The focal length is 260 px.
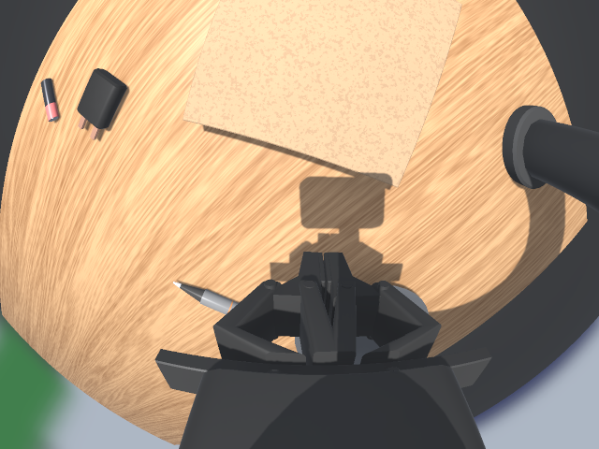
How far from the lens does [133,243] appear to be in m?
0.251

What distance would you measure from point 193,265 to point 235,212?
80 mm

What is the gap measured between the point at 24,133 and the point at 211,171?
28.8 centimetres

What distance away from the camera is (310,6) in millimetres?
132

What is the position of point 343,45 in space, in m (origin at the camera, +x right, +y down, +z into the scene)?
(0.029, -0.118, 0.144)

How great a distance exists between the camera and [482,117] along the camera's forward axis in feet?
0.637

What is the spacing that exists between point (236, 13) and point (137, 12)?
12.2 cm

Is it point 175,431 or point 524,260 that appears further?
point 175,431

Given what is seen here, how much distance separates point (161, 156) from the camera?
21.3 cm

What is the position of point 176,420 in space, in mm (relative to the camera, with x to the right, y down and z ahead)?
(-290, 462, 450)

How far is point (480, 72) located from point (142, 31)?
31.4 cm

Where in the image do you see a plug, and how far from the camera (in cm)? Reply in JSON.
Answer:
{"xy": [100, 100], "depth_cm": 17.0}

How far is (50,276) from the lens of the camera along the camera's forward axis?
0.920ft

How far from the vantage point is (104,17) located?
0.149 meters

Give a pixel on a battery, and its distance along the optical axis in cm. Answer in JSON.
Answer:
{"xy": [50, 99], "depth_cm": 16.9}

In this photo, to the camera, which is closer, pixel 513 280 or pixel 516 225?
pixel 516 225

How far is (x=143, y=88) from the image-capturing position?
0.611 ft

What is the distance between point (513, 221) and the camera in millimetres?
238

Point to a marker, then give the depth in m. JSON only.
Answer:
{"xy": [209, 298], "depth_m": 0.260}

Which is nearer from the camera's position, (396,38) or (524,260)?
(396,38)

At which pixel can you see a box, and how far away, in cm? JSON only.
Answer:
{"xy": [326, 77], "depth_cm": 15.3}
